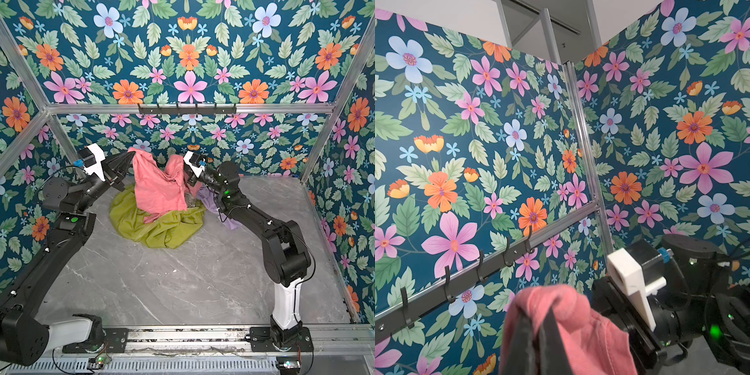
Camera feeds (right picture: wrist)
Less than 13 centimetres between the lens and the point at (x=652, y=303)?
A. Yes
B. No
B. No

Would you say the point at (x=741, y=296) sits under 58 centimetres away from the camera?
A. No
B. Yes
B. Yes

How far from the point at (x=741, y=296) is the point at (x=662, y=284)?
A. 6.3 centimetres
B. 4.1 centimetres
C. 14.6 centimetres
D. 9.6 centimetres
C. 14.6 centimetres

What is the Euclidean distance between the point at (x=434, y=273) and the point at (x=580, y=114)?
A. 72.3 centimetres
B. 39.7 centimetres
A. 72.3 centimetres

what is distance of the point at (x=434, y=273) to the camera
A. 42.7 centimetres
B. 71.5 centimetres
A. 42.7 centimetres

